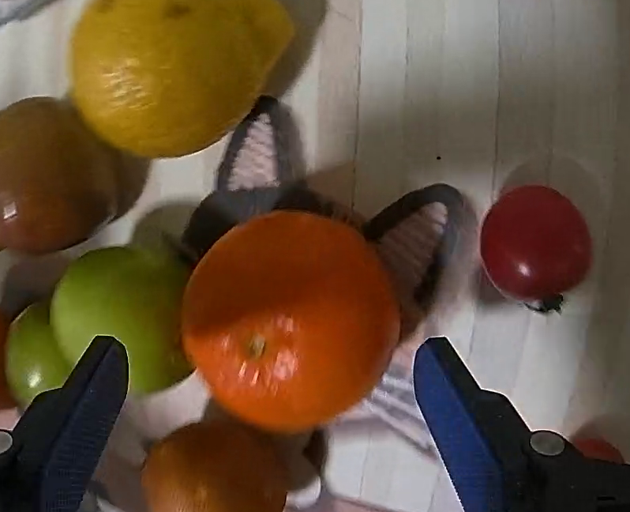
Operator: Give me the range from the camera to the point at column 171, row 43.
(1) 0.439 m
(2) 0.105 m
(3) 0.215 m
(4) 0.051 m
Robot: 2
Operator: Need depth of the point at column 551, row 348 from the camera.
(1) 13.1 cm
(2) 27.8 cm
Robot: 1
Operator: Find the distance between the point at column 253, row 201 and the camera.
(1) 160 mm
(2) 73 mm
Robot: 1
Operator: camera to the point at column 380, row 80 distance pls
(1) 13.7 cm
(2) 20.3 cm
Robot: 1
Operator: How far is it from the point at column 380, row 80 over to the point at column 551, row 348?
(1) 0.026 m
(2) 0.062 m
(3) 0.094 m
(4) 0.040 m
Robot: 3
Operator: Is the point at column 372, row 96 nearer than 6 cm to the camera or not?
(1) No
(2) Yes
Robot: 1
